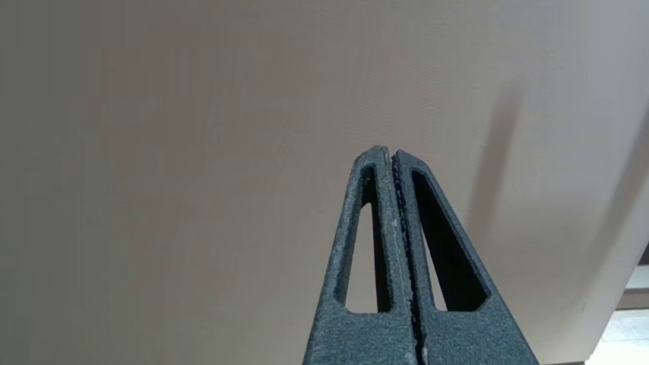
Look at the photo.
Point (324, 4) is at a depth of 16 in.
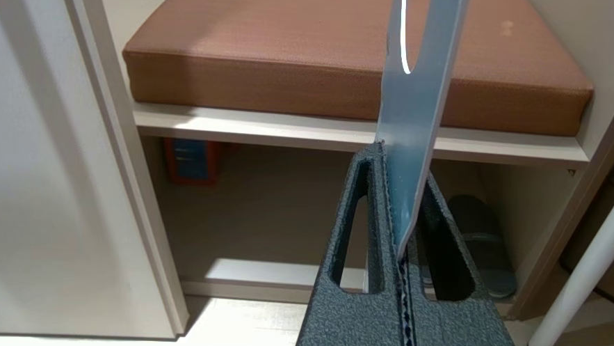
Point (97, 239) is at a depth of 27 in.
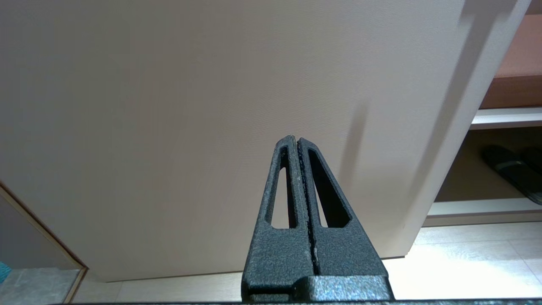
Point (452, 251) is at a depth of 33 in.
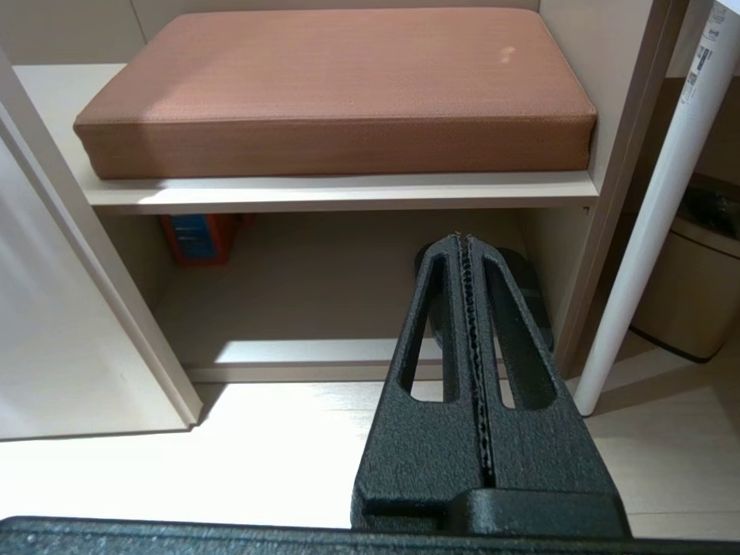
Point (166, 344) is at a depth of 32 in.
